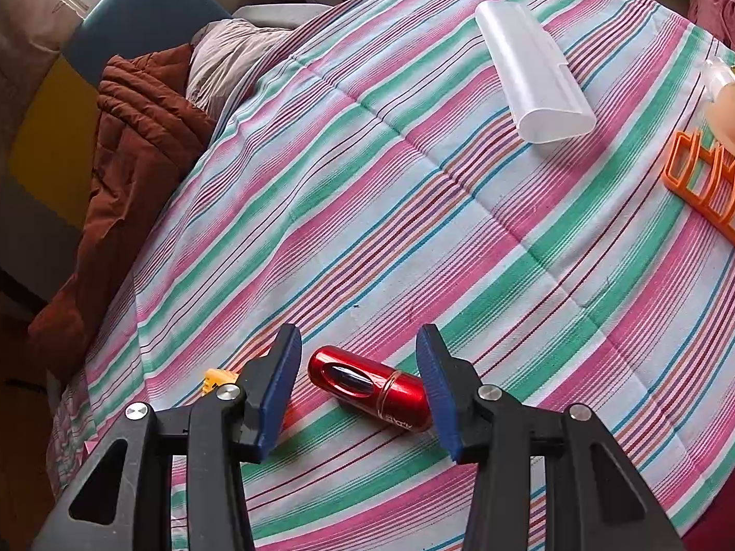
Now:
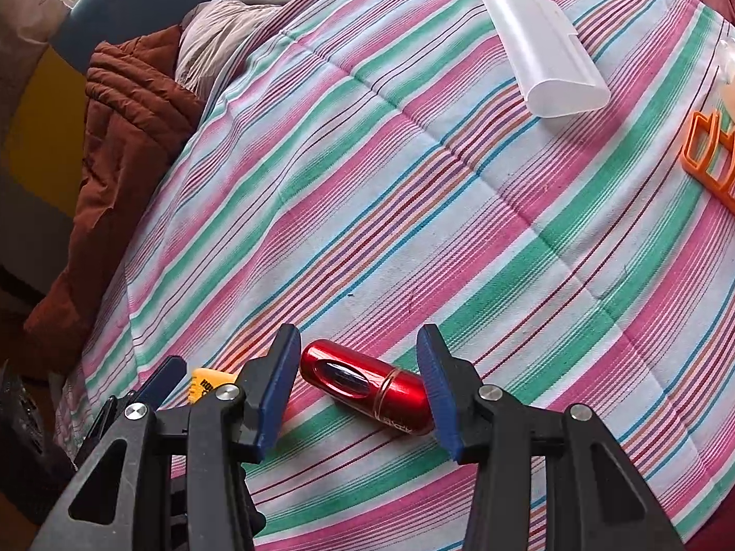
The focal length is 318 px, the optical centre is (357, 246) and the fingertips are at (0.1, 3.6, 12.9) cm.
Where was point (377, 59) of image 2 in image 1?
[382, 87]
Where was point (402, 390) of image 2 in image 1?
[403, 390]
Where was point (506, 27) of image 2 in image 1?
[501, 58]
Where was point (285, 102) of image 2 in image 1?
[295, 125]
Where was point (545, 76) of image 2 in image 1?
[535, 105]
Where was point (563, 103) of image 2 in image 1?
[552, 130]
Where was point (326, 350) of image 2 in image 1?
[332, 354]
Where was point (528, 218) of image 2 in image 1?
[518, 236]
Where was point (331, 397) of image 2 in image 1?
[336, 399]
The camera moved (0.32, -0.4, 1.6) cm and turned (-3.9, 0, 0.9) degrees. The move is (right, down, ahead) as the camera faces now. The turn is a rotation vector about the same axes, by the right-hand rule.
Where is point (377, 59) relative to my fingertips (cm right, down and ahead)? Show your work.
Same point in image 1: (382, 87)
Lens distortion: too large to triangulate
Depth ≈ 21.8 cm
Right of the camera ≈ 1.5 cm
Down from the camera ≈ -14.7 cm
Offset = (right, down, depth) − fingertips = (1.5, -14.7, 21.8) − (0.1, 3.6, 12.9) = (1.4, -18.3, 8.9) cm
Is that point where the fingertips would close? no
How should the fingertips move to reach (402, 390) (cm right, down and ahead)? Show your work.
Same point in image 1: (403, 390)
Lens distortion: small
Corrected for the turn = (403, 390) rotated by (3.9, 0, -0.9) degrees = (404, 364)
Disparity in y = 364 − 390 = -26 px
Pixels from centre = 364 − 246 = 118 px
Depth = (focal length × move down − pixels from centre × move ahead) ÷ disparity = (318 × (-0.4) − 118 × 1.6) ÷ (-26) = (-127.2 − 188.8) ÷ (-26) = -316 ÷ (-26) = 12.2 cm
Right of the camera ≈ 1.9 cm
Down from the camera ≈ 6.0 cm
Offset = (right, down, depth) − fingertips = (1.9, 6.0, 12.2) − (0.1, 3.6, 12.9) = (1.8, 2.4, -0.7) cm
Is that point where the fingertips would close? no
